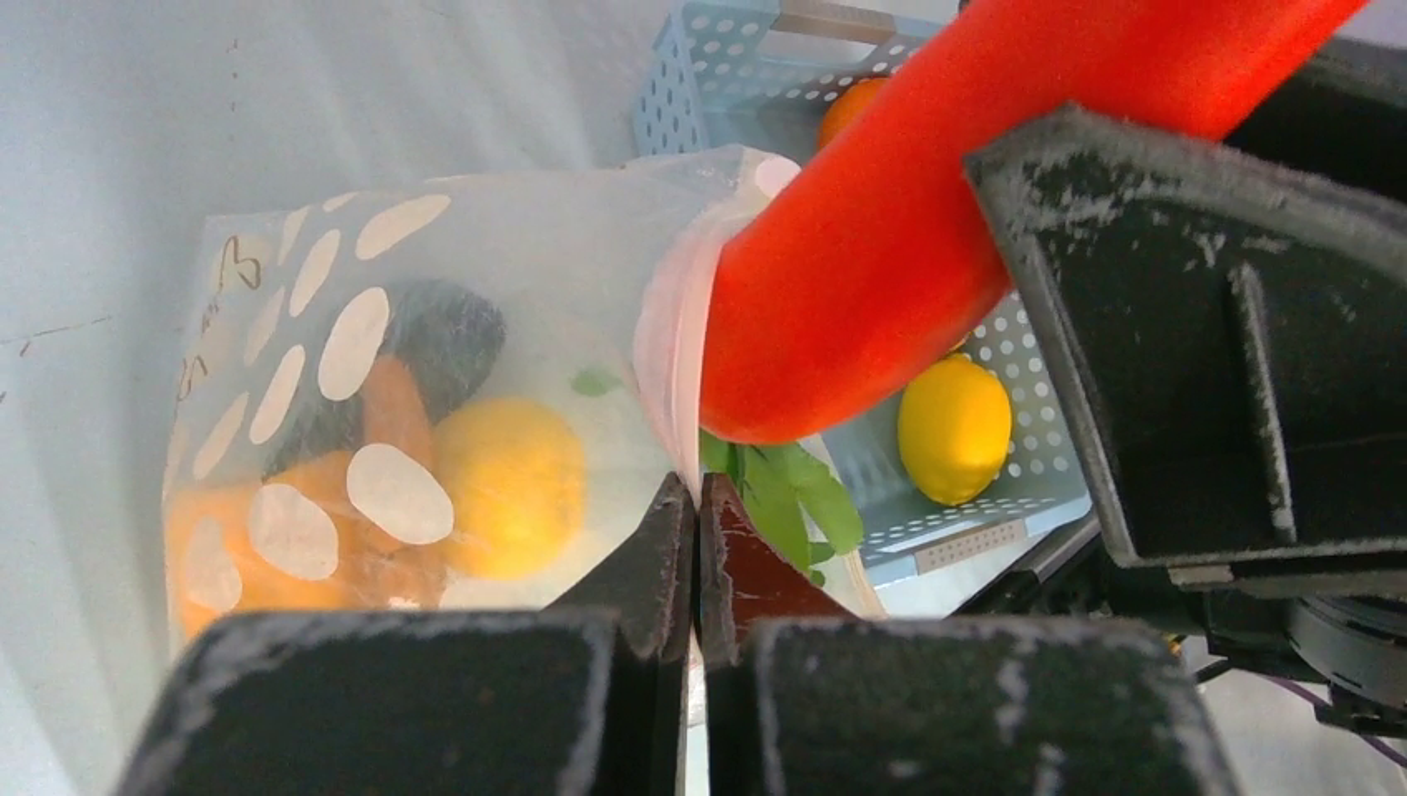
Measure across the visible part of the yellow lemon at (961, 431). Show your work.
Real size ~ 6.4 cm
Endpoints: (898, 431), (1011, 431)
Size in the image = 1011 - 898 = 113 px
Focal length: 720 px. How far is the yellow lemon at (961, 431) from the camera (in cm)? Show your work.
Distance = focal length * real size / size in the image = 720 * 6.4 / 113 = 40.8 cm
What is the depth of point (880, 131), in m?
0.10
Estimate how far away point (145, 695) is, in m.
0.26
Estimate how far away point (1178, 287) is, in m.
0.09
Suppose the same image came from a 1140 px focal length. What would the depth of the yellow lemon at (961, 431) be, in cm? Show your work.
Distance = focal length * real size / size in the image = 1140 * 6.4 / 113 = 64.6 cm
